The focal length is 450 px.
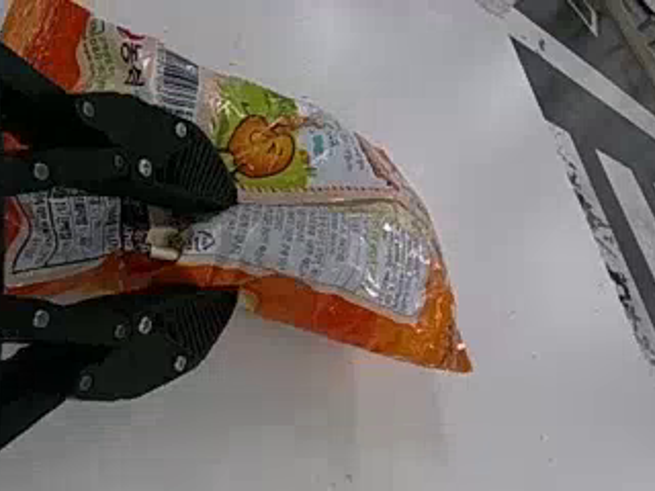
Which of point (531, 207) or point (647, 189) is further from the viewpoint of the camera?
point (647, 189)

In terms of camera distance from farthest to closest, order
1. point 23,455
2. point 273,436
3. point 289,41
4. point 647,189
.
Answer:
point 647,189
point 289,41
point 273,436
point 23,455

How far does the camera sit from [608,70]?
175.74 inches

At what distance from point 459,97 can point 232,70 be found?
272 millimetres

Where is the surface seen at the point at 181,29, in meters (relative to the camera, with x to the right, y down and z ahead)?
(-0.098, -0.146, 0.311)

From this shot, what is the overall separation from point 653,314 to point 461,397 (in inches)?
105.59

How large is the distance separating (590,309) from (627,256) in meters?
2.56

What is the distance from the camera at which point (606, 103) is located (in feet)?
12.52

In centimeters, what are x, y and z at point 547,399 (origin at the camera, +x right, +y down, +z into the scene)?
(16.7, 11.7, 32.0)

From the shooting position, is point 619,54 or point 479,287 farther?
point 619,54

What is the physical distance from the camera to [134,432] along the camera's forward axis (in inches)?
7.27

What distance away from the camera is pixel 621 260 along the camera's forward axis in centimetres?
238.6

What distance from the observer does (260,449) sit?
20.4 cm

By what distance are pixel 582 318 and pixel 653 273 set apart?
283.3 cm

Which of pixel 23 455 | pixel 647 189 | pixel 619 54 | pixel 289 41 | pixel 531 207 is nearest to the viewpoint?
pixel 23 455

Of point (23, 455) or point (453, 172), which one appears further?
point (453, 172)

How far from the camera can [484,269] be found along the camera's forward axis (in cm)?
35.5

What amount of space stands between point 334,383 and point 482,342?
0.428 feet

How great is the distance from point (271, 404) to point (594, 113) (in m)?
4.09

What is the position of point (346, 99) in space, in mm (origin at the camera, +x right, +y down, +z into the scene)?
(17, -122, 369)

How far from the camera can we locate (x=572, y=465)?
0.990 ft

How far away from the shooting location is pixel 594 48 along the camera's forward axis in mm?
4564

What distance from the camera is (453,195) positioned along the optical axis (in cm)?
38.4
